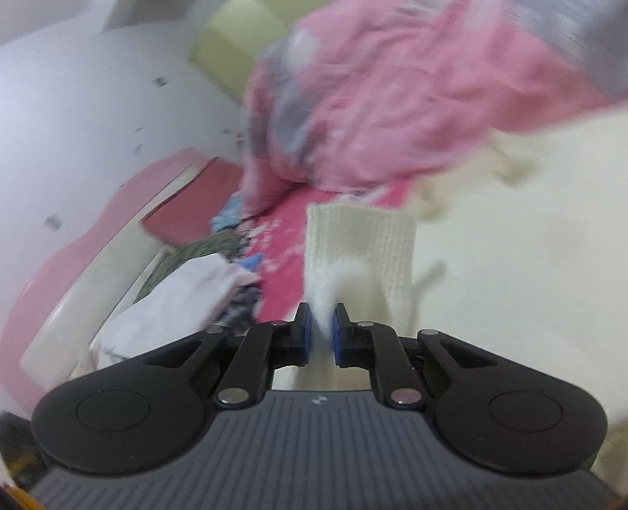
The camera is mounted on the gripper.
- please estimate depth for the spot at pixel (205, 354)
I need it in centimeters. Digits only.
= 7.3
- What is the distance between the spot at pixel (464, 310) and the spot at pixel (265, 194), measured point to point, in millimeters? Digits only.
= 863
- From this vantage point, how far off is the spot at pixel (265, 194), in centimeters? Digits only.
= 96.6
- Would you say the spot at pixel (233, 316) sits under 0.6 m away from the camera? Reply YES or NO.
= YES
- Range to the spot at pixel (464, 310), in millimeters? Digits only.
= 176
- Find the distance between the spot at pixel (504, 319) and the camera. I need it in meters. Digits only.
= 0.149
